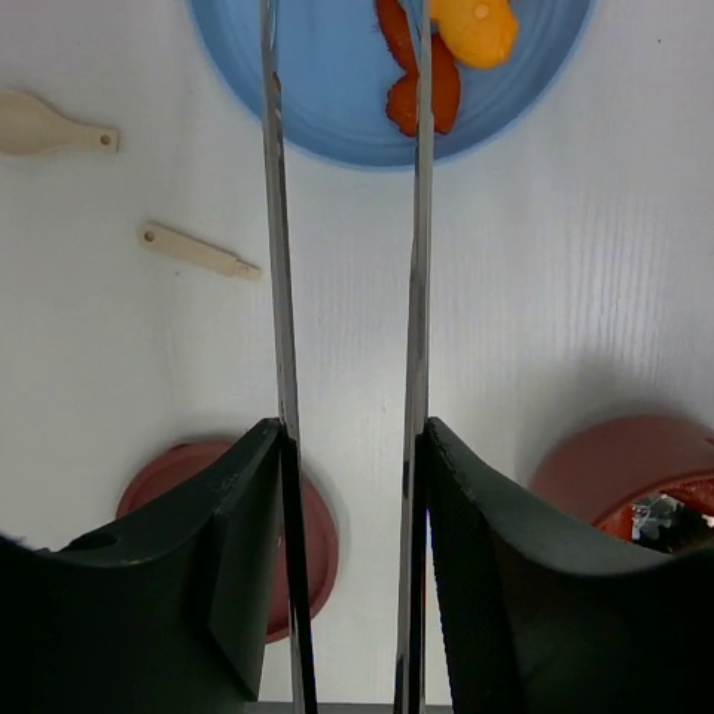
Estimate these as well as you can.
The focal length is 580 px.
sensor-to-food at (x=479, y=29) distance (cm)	28
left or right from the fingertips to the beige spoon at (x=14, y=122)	left
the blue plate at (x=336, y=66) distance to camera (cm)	30
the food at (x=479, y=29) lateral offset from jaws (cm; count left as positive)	-6
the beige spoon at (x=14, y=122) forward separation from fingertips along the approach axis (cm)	21
